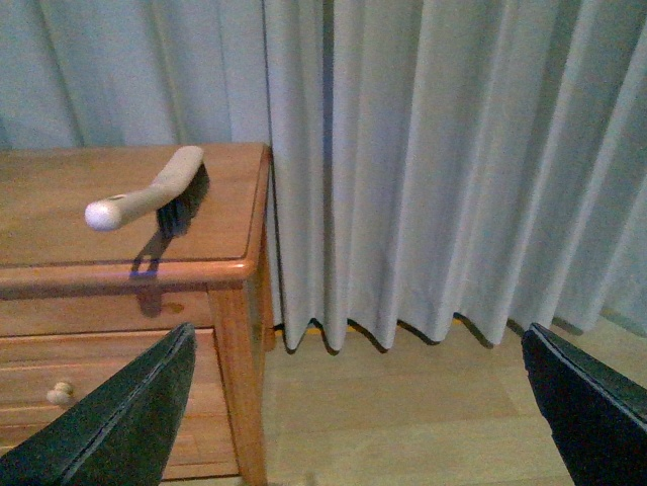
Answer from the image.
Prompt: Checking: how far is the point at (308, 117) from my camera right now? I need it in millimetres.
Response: 734 millimetres

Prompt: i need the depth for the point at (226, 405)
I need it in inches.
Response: 21.5 inches

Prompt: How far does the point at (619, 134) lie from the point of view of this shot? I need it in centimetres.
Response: 74.9 centimetres

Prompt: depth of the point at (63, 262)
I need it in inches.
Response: 15.8 inches

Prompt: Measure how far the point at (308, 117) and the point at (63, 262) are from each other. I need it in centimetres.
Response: 47.8 centimetres

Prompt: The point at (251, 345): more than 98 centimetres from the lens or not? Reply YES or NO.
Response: NO

